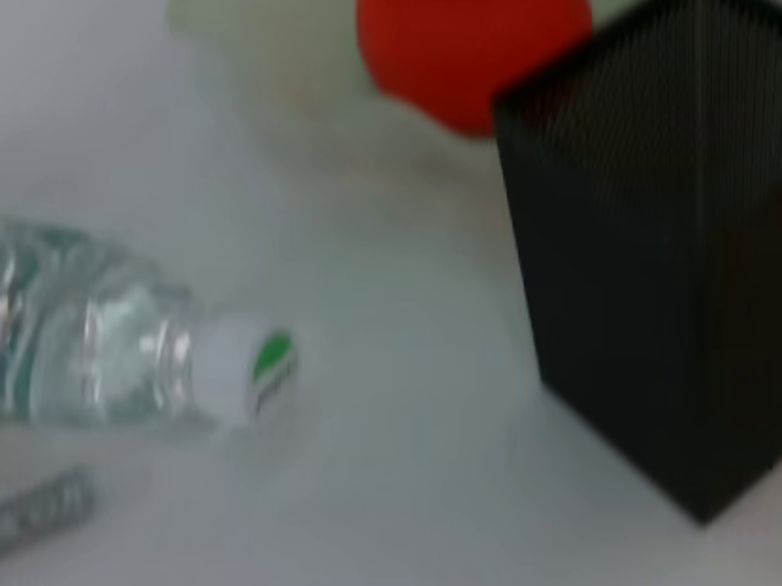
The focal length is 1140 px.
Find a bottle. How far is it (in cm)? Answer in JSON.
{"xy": [61, 328], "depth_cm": 32.9}
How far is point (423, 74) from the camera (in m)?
0.40
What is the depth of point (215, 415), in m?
0.33
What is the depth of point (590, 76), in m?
0.28
